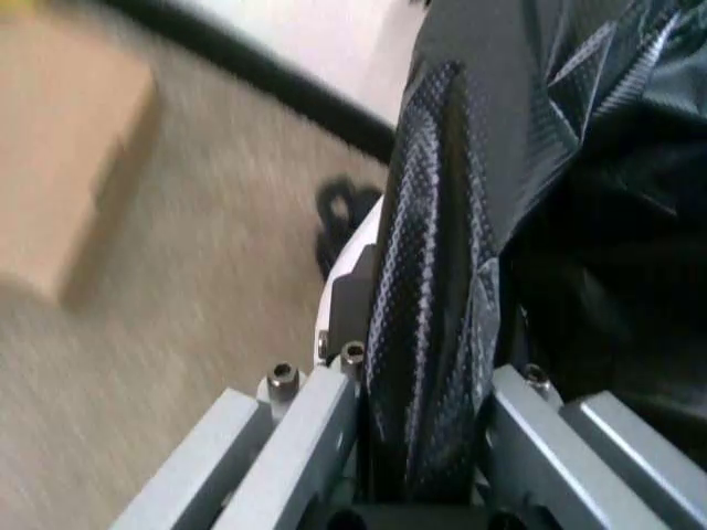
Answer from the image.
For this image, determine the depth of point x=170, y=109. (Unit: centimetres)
It's about 39.8 cm away.
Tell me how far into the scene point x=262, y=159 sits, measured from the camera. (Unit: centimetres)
42.8 cm from the camera.
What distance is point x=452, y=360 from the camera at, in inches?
3.0 in or so.
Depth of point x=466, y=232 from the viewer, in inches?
Roughly 3.0 in.
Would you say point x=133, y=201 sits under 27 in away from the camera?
Yes
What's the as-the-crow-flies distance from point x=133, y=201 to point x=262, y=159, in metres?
~0.142 m
